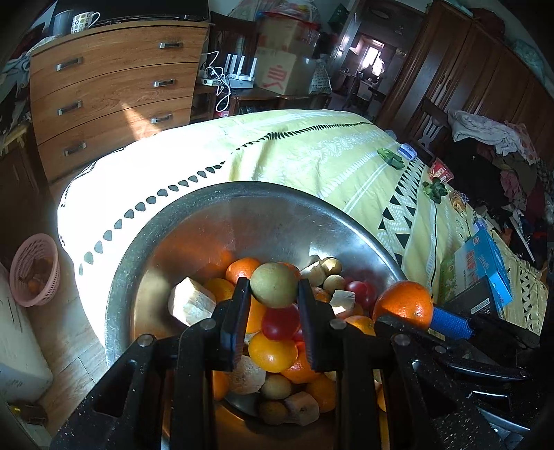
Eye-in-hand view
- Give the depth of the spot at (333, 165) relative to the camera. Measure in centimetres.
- 46 centimetres
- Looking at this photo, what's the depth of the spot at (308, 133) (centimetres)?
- 54 centimetres
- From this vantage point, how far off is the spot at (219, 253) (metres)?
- 0.18 metres
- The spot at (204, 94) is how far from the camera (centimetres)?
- 95 centimetres
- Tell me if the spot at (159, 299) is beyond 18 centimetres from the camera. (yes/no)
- no
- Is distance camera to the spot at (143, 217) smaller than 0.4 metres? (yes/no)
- yes
